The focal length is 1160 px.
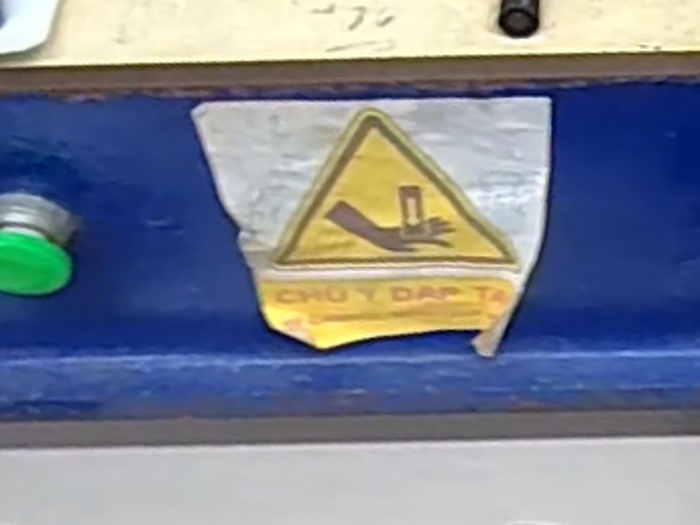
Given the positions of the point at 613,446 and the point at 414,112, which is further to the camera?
the point at 613,446

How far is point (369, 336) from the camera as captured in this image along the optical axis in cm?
54.6

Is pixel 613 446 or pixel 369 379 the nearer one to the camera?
pixel 369 379

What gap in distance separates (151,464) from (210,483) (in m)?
0.036

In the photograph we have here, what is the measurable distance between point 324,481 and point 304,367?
0.363ft

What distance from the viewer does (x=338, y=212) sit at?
47.6cm

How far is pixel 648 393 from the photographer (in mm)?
542

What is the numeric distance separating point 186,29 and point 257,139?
0.167ft

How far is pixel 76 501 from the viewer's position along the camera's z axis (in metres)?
0.681

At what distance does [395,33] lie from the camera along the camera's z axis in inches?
17.10

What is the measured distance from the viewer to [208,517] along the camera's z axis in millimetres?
662

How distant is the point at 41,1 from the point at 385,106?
0.466ft

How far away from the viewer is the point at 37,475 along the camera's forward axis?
69.0cm

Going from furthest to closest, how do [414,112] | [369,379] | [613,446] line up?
[613,446], [369,379], [414,112]

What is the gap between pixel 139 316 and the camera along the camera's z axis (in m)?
0.569

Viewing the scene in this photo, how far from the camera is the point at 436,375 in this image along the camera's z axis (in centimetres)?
55.9

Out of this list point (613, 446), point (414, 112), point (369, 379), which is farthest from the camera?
point (613, 446)

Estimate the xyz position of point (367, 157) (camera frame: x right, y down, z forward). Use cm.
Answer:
(0.7, -4.0, 44.8)

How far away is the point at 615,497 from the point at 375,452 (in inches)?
5.38

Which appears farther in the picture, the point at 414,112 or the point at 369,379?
the point at 369,379

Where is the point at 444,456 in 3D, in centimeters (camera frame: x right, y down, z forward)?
(5.4, 10.9, 65.9)

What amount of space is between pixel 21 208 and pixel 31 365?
13.3cm

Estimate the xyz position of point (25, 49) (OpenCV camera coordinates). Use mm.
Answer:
(-117, -78, 443)
